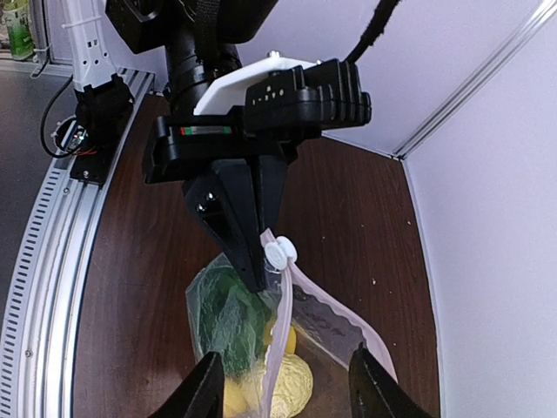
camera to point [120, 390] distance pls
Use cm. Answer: 32.0 centimeters.
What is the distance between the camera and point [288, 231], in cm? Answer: 55.2 centimeters.
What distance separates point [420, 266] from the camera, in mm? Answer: 648 millimeters.
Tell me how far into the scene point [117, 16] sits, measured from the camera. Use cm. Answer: 18.5 centimeters.
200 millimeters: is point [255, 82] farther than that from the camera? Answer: No.
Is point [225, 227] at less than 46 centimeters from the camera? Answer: Yes.
